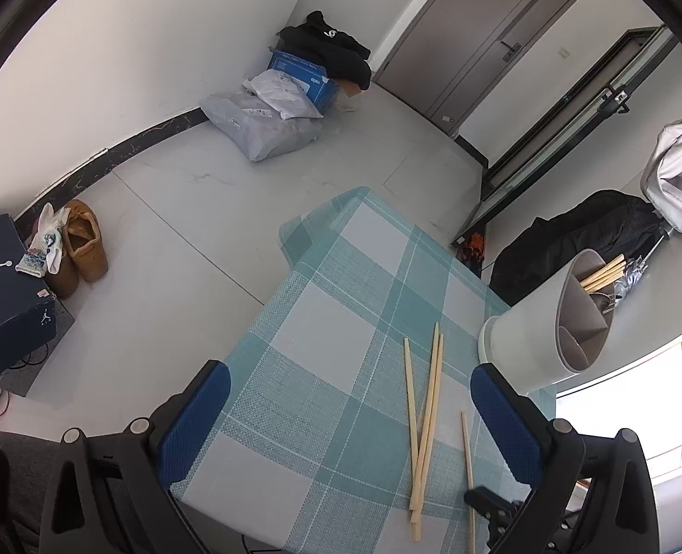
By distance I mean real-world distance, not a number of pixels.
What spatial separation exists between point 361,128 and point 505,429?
1.58 metres

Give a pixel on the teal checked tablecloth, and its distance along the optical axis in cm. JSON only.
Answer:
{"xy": [311, 322], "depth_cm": 22.9}

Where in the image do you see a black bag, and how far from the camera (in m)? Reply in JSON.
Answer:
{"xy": [575, 238], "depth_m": 0.415}

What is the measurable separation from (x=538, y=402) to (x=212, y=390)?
0.42 m

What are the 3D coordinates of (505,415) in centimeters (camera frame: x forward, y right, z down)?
(7.3, 5.3, 4.4)

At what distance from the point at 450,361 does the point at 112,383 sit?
0.62 m

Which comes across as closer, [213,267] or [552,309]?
[552,309]

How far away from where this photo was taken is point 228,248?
702 mm

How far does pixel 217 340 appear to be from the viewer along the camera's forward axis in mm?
579

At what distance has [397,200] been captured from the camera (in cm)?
116.8

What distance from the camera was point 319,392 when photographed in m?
0.20

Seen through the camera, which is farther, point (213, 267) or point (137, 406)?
point (213, 267)

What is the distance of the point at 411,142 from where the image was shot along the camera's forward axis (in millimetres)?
1607

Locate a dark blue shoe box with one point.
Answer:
(5,294)

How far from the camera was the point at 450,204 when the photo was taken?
1.39m

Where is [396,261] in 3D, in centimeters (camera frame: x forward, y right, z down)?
(31.7, 6.3, -1.7)

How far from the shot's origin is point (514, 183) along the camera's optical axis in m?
0.96

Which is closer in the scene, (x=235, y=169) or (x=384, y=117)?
(x=235, y=169)

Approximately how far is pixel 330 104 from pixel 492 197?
0.92 m

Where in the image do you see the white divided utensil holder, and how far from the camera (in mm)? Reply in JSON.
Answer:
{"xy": [534, 336], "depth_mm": 234}

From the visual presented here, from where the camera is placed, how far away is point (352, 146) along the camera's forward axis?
123.8cm
